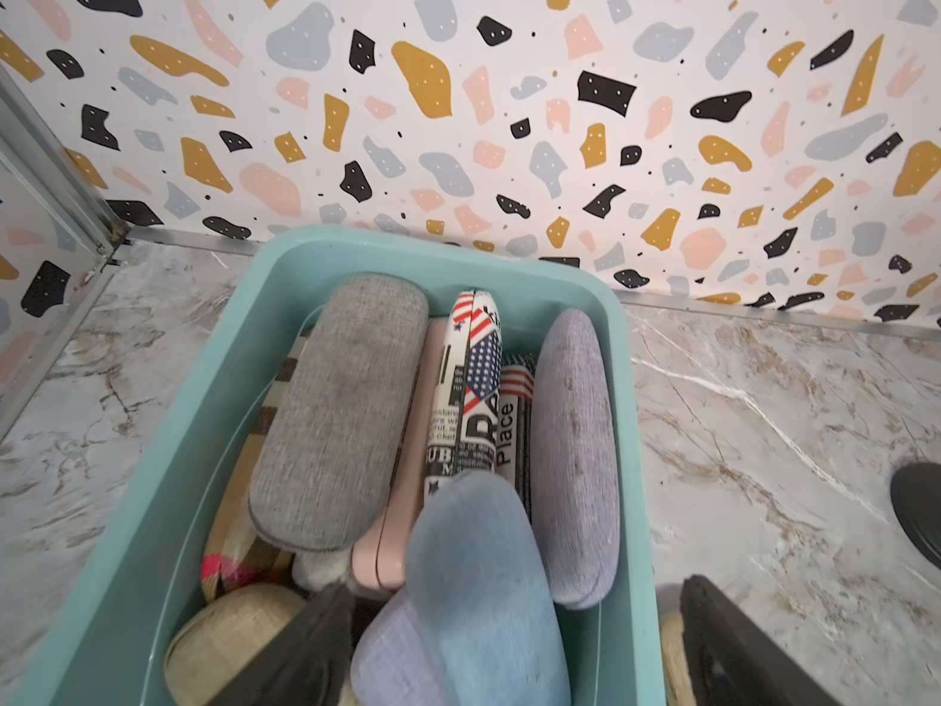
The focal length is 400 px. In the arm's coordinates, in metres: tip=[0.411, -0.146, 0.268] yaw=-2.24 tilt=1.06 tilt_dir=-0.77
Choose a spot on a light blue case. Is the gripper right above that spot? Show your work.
Light blue case: pixel (482, 595)
Spot straight below the gripper: (482, 622)
Offset right in the picture: about 0.000 m
Offset up in the picture: about 0.009 m
Picture right, in the arm's axes = (cos(yaw), sin(yaw)) = (cos(-2.24), sin(-2.24)) = (-0.620, -0.784)
Picture up, in the arm's axes = (-sin(yaw), cos(yaw)) = (0.784, -0.620)
Move = offset right * picture right + offset up * picture up = 0.000 * (-0.620, -0.784) + 0.009 * (0.784, -0.620) = (0.007, -0.006) m
Target = tip + move = (0.411, -0.146) + (0.007, -0.006) = (0.418, -0.152) m
Distance to move = sqrt(0.007^2 + (-0.006)^2) = 0.009 m
Lined up (within 0.02 m)? 0.009 < 0.02, so yes
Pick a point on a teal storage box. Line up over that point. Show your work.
Teal storage box: pixel (133, 557)
Spot straight below the gripper: (482, 622)
Offset right in the picture: about -0.140 m
Offset up in the picture: about 0.022 m
Picture right, in the arm's axes = (cos(yaw), sin(yaw)) = (cos(-2.24), sin(-2.24)) = (-0.620, -0.784)
Picture up, in the arm's axes = (-sin(yaw), cos(yaw)) = (0.784, -0.620)
Move = offset right * picture right + offset up * picture up = -0.140 * (-0.620, -0.784) + 0.022 * (0.784, -0.620) = (0.104, 0.096) m
Target = tip + move = (0.411, -0.146) + (0.104, 0.096) = (0.515, -0.050) m
Distance to move = sqrt(0.104^2 + 0.096^2) = 0.142 m
Lined up before moving (within 0.02 m)? 0.142 >= 0.02, so no
